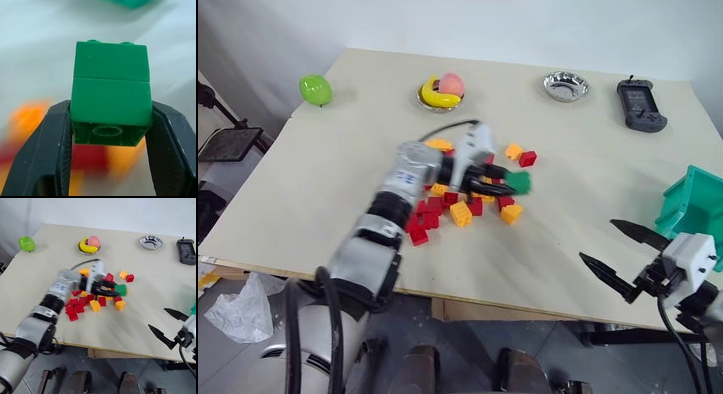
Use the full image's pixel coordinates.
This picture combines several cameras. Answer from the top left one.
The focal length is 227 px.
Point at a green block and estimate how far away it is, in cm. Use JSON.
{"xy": [110, 92], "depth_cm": 9.4}
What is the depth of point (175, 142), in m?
0.068
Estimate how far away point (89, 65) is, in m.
0.100
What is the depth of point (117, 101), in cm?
9.2
